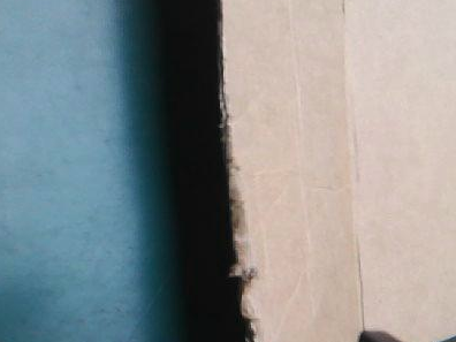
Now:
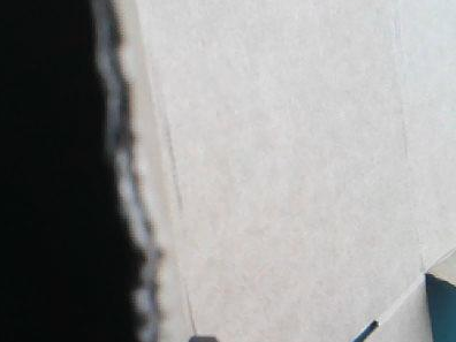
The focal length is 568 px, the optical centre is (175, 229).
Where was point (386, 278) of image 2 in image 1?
out of view
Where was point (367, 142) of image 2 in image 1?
out of view
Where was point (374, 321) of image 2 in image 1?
out of view
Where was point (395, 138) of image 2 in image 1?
out of view
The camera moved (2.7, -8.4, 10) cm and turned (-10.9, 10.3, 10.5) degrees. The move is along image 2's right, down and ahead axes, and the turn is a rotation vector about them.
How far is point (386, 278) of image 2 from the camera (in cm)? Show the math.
Match in image 1: out of view, so can't triangulate
Estimated depth ≈ 27.8 cm
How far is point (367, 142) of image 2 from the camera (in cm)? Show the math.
Match in image 1: out of view, so can't triangulate
Estimated depth ≈ 26.3 cm
